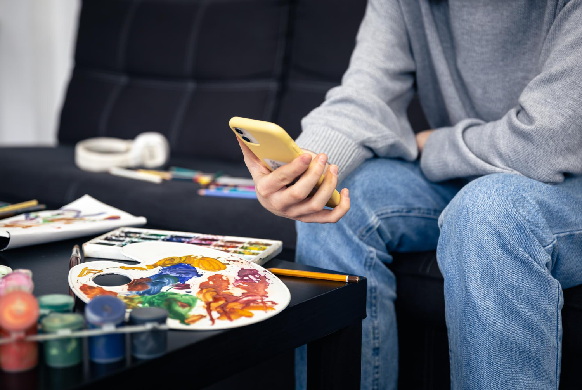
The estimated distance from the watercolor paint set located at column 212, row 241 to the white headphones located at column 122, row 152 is 84 cm.
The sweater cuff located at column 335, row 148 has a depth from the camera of 97 cm.
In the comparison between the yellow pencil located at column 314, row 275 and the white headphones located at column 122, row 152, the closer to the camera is the yellow pencil.
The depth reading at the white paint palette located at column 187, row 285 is 73 cm.
